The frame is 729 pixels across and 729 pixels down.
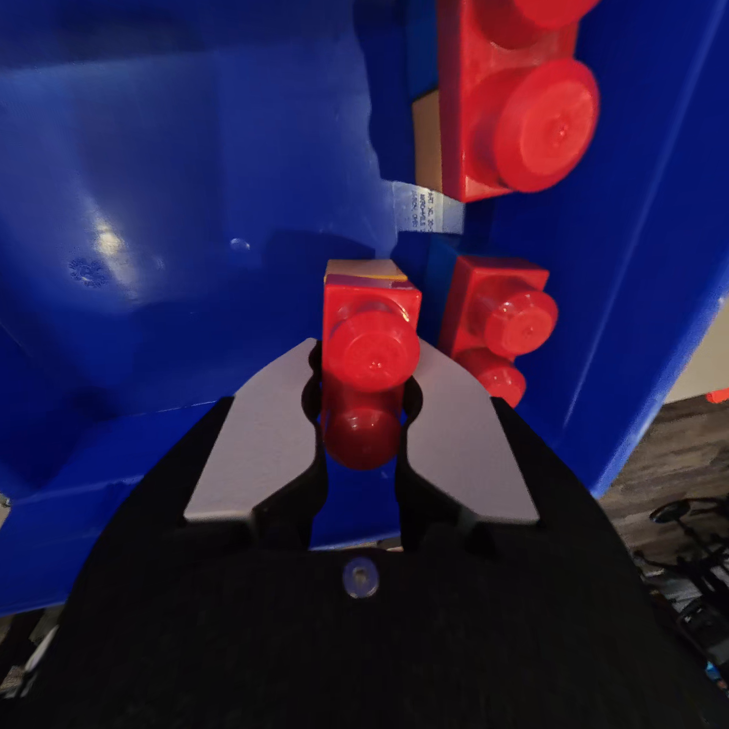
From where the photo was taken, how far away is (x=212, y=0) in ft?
0.347

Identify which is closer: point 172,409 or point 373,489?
point 373,489

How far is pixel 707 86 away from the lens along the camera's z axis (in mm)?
73

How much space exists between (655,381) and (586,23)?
113mm

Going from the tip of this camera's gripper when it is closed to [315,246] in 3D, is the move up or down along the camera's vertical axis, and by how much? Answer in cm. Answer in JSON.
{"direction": "up", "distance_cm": 5.1}

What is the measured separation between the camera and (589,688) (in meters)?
0.039

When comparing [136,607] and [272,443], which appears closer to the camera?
[136,607]

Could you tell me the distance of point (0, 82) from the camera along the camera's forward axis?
0.363 ft

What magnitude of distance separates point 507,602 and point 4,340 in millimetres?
240

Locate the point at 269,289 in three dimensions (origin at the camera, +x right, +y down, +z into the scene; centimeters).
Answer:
(-5.2, -4.1, 16.7)

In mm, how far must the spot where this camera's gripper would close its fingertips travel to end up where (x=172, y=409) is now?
147

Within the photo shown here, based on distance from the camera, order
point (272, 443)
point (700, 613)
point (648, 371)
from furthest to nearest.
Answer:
point (700, 613) > point (648, 371) > point (272, 443)

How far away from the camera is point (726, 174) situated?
0.243ft

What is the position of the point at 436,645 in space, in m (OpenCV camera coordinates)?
(0.010, 0.039, 0.042)

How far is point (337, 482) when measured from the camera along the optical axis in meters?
0.152

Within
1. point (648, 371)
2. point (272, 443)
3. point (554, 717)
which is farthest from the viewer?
point (648, 371)

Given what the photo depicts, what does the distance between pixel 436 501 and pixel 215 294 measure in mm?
152

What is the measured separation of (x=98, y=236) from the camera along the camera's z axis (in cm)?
14.2

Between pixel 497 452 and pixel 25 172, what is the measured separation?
20.6cm

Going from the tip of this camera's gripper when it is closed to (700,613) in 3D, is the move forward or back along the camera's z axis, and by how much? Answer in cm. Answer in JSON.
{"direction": "forward", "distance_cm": 204.6}

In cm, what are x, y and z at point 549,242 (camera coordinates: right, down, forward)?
(7.7, -5.1, 12.7)

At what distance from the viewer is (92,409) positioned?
196 mm

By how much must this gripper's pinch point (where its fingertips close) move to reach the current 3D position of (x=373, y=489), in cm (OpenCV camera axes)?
(0.5, 7.0, 0.3)

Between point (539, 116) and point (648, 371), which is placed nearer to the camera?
point (539, 116)

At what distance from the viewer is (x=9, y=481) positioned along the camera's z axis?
6.13 inches

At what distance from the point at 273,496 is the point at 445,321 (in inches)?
4.30

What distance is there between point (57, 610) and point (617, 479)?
10.412 feet
